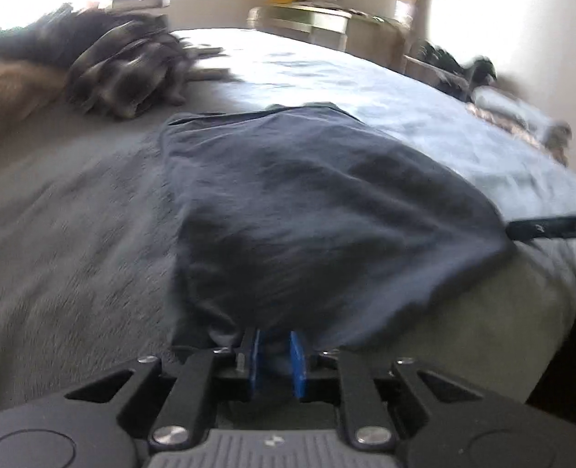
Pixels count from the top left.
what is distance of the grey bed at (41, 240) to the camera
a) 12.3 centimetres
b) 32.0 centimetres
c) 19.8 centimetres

c

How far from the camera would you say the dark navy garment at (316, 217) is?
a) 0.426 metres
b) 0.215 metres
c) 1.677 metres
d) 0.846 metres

b

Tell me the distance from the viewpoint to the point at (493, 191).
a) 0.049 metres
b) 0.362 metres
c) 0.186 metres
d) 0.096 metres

b

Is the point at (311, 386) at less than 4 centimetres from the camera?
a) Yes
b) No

b

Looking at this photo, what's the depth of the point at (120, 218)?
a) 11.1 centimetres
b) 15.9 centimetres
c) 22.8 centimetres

c

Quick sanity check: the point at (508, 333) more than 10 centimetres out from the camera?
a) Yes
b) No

a

